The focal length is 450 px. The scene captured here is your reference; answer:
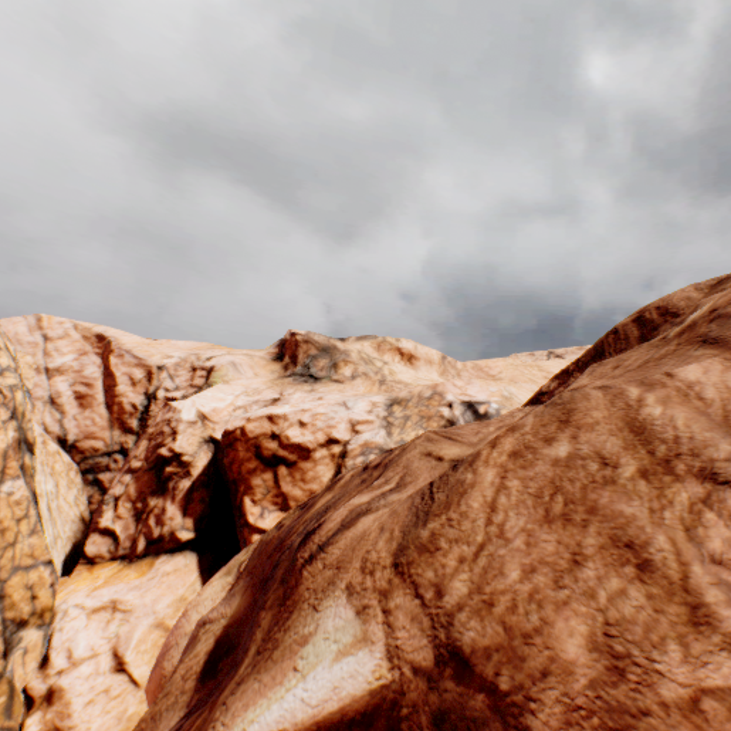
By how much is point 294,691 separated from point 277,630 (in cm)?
101

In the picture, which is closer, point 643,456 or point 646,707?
point 646,707

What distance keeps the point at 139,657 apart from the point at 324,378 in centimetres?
2036

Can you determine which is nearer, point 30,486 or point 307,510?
point 307,510

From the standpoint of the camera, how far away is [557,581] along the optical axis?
3.64 meters

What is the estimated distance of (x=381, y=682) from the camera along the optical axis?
3731mm

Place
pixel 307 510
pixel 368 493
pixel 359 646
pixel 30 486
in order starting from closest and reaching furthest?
pixel 359 646 → pixel 368 493 → pixel 307 510 → pixel 30 486

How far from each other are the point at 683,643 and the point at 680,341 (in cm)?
566

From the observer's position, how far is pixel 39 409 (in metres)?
37.3

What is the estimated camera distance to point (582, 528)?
3931mm

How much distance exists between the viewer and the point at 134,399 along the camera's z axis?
119 ft

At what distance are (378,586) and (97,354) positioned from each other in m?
41.5

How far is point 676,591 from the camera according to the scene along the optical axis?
3312 mm

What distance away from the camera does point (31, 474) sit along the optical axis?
26.5 meters

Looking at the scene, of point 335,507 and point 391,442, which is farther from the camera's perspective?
point 391,442

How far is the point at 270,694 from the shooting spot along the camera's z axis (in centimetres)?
422

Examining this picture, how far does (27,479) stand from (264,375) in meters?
17.6

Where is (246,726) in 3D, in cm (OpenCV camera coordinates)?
(-99, 306, 409)

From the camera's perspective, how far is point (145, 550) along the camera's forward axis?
26.0m

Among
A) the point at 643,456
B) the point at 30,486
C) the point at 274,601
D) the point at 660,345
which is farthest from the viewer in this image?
the point at 30,486

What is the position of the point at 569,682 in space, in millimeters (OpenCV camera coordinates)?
(1393, 2138, 3092)

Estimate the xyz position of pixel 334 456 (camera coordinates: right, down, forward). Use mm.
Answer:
(-1567, 4815, 24597)

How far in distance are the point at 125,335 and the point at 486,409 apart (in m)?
31.3
